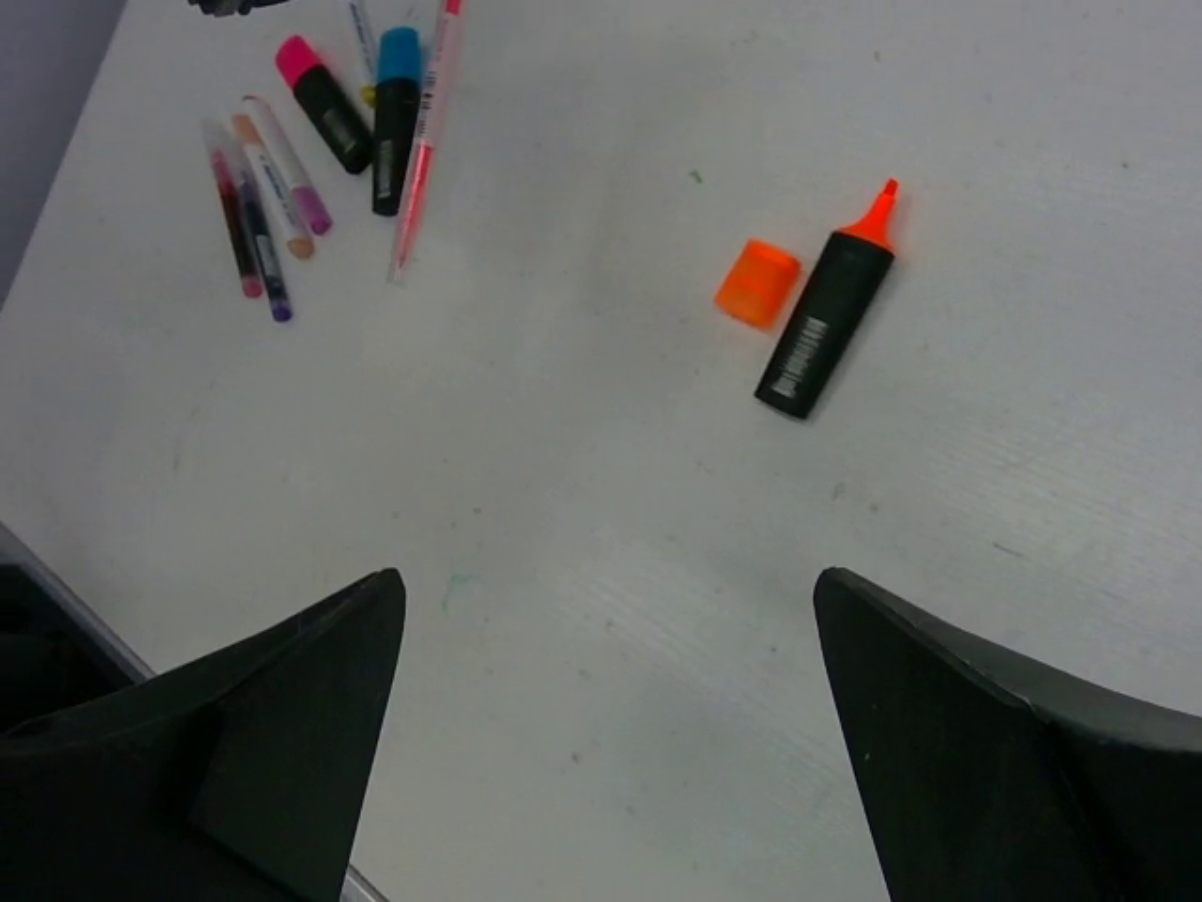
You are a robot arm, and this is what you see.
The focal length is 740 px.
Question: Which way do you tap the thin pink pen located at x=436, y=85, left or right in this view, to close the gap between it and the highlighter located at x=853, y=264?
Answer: right

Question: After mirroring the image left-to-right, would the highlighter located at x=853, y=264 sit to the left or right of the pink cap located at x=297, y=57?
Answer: left

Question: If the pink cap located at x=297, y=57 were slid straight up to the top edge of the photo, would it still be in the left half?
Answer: yes

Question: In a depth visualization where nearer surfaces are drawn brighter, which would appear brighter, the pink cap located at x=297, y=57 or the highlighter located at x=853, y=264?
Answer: the highlighter

